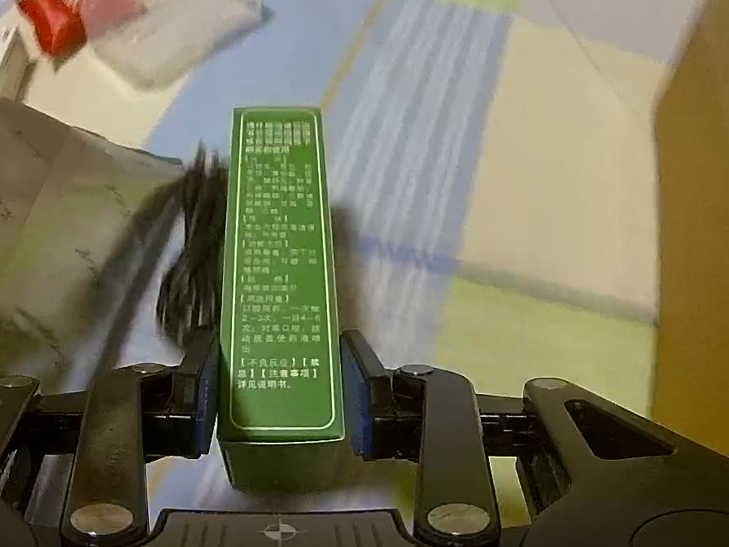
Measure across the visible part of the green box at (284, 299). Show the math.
Physical size: about 2.3 cm
Opposite edges: (223, 299), (335, 299)
Size in the image = 335 - 223 = 112 px
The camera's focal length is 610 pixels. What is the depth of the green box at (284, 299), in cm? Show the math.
Distance = focal length * physical size / size in the image = 610 * 2.3 / 112 = 12.5 cm
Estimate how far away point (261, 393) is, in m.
0.113
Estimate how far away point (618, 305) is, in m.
0.207
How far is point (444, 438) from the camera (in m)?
0.074
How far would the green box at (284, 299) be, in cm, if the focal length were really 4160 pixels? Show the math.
Distance = focal length * physical size / size in the image = 4160 * 2.3 / 112 = 85.4 cm
